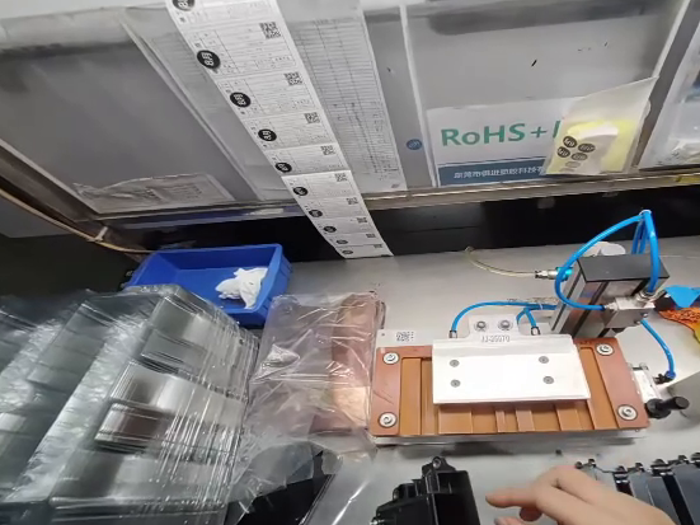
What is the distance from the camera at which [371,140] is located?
50.6 centimetres

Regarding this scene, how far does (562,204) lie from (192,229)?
143.3 cm

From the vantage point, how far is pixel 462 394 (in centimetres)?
41.6

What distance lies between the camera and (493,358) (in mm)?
433

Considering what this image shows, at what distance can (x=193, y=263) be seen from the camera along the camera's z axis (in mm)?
834

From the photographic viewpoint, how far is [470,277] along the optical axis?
68.5 cm

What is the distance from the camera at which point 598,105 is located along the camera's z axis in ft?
1.324

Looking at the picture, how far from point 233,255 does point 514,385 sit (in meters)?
0.565

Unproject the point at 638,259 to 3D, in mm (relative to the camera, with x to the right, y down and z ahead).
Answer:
(299, -6, 366)

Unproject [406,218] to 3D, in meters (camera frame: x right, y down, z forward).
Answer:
(0.255, -0.256, 1.757)

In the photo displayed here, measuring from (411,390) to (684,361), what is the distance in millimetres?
394

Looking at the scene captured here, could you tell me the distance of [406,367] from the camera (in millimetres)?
487

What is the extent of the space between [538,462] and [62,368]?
0.567m

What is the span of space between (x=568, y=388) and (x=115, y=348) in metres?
0.528

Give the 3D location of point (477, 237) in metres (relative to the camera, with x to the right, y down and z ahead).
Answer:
(0.599, -0.160, 1.797)

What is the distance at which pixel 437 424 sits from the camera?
0.430 meters

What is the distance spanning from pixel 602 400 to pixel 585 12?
51.1cm

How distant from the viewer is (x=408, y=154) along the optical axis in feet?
1.703
